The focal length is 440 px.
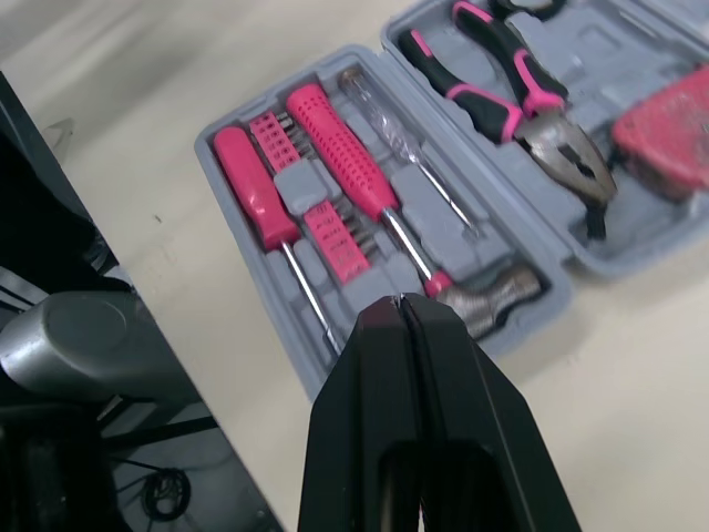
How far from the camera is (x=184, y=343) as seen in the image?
0.235 metres

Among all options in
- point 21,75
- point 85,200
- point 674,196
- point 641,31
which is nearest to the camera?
point 674,196

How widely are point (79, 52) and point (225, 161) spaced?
0.794 ft

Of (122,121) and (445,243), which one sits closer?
(445,243)

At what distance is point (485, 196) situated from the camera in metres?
0.209

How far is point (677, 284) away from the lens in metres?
0.194

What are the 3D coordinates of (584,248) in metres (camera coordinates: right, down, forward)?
(0.101, -0.009, 0.193)

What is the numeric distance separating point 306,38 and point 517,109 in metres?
0.178

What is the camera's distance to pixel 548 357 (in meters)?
0.193

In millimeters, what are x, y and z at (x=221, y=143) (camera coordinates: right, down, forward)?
(-81, -75, 261)

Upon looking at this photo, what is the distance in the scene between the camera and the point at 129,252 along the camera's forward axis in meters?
0.271

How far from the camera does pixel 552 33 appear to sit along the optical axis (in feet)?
0.814

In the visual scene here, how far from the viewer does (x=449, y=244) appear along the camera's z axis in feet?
0.680

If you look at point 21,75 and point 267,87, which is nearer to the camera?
point 267,87

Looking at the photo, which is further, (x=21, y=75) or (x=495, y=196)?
(x=21, y=75)

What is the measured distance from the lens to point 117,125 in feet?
1.067

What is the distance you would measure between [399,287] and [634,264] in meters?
0.102

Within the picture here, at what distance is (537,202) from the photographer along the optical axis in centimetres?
20.4

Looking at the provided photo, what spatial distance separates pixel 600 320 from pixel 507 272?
0.154ft

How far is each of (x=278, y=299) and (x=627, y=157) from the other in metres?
0.181

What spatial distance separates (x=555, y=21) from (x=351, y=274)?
193 mm

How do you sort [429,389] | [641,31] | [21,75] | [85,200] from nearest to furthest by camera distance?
1. [429,389]
2. [641,31]
3. [85,200]
4. [21,75]

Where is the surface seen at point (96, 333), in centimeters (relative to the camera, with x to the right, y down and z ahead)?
(-20.0, 5.0, 33.4)
